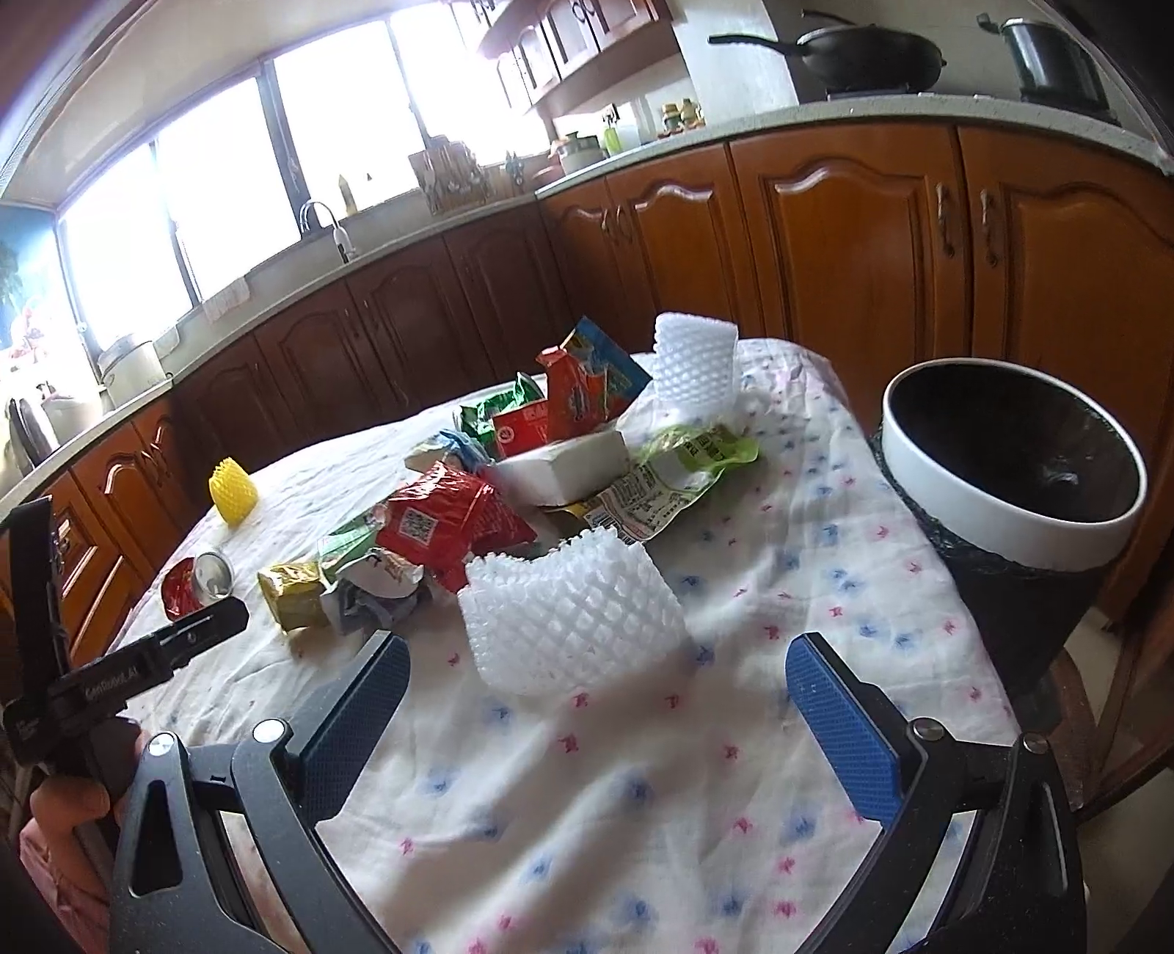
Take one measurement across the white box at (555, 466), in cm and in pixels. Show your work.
Actual size ≈ 3.2 cm
Edges: (548, 445), (568, 504)
Apparent size = √((568 - 548)² + (504 - 445)²) = 62 px
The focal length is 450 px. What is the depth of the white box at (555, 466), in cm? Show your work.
Depth = focal length · actual size / apparent size = 450 · 3.2 / 62 = 23.2 cm
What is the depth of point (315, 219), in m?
1.295
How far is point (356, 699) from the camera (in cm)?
7.6
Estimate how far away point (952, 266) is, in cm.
40.2
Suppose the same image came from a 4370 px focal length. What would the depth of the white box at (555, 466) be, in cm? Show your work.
Depth = focal length · actual size / apparent size = 4370 · 3.2 / 62 = 225.5 cm
